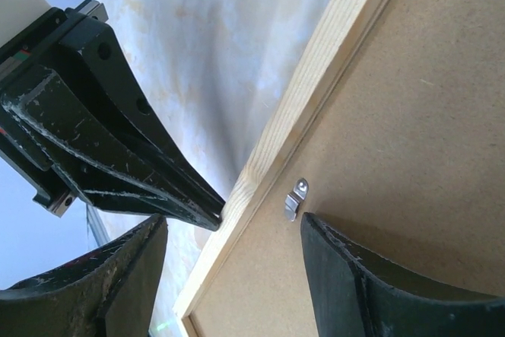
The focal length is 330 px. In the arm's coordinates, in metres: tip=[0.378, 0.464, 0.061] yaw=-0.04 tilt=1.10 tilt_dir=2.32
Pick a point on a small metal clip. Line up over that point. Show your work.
Small metal clip: pixel (297, 195)
Going straight down, the gripper lands at: (282, 207)
Offset right in the picture ≈ 0.010 m
Offset up in the picture ≈ 0.008 m
Picture right, in the arm's axes = (cos(yaw), sin(yaw)) = (cos(-0.04), sin(-0.04)) = (0.999, -0.040)
Picture up, in the arm's axes = (-sin(yaw), cos(yaw)) = (0.040, 0.999)
Move = offset right × picture right + offset up × picture up = 0.010 × (0.999, -0.040) + 0.008 × (0.040, 0.999) = (0.010, 0.008) m
New position = tip + move = (0.378, 0.464) + (0.010, 0.008) = (0.388, 0.472) m
Length of the move = √(0.010² + 0.008²) = 0.013 m
Lined up to begin with (within 0.02 m)? 0.013 < 0.02, so yes
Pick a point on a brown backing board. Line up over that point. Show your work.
Brown backing board: pixel (429, 157)
Going straight down, the gripper lands at: (282, 207)
Offset right in the picture ≈ 0.068 m
Offset up in the picture ≈ 0.034 m
Picture right, in the arm's axes = (cos(yaw), sin(yaw)) = (cos(-0.04), sin(-0.04)) = (0.999, -0.040)
Picture up, in the arm's axes = (-sin(yaw), cos(yaw)) = (0.040, 0.999)
Move = offset right × picture right + offset up × picture up = 0.068 × (0.999, -0.040) + 0.034 × (0.040, 0.999) = (0.069, 0.031) m
New position = tip + move = (0.378, 0.464) + (0.069, 0.031) = (0.447, 0.495) m
Length of the move = √(0.069² + 0.031²) = 0.076 m
Lined up to begin with (within 0.02 m)? 0.076 ≥ 0.02, so no
